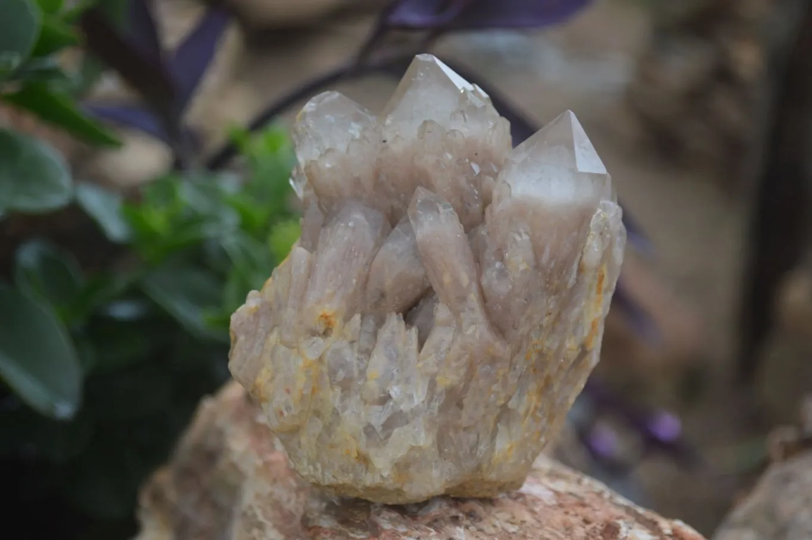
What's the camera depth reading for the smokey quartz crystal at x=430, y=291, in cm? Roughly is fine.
35
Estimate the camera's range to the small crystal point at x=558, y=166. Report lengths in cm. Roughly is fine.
34
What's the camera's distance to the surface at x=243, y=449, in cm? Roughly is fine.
39
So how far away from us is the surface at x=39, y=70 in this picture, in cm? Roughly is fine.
44
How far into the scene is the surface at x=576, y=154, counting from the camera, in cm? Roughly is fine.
34
